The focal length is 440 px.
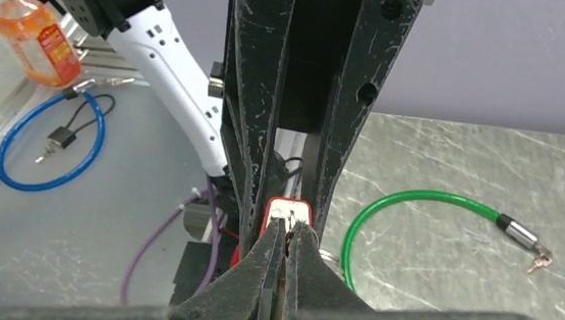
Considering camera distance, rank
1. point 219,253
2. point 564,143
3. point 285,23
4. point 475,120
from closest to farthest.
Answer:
point 285,23, point 219,253, point 564,143, point 475,120

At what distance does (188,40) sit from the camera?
2.616 ft

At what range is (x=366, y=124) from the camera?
0.764 m

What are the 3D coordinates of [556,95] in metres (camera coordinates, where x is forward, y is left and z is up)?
(0.703, -0.450, 0.106)

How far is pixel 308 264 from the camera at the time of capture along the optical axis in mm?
103

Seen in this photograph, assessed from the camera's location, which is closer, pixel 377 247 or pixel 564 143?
pixel 377 247

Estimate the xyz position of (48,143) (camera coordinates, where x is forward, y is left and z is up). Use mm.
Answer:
(775, 399, 28)

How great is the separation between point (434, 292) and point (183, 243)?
353mm

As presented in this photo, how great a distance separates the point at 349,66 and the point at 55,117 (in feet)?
2.584

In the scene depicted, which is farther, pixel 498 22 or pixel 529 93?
pixel 529 93

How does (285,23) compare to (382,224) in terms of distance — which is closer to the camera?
(285,23)

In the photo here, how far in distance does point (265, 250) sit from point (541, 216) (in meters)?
0.639

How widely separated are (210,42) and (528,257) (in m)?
0.614

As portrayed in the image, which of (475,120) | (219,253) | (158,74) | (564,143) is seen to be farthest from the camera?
(475,120)

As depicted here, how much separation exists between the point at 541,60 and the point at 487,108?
117mm

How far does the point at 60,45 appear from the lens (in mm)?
829

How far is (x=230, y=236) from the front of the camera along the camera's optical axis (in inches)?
24.35

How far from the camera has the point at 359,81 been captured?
0.169 metres

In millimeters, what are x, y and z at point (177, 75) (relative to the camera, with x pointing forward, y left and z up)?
(494, 114, 91)

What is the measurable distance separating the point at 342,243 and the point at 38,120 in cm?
59.3

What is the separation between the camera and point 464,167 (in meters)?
0.689

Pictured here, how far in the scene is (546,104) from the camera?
72.0 centimetres

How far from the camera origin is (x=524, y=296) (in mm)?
550
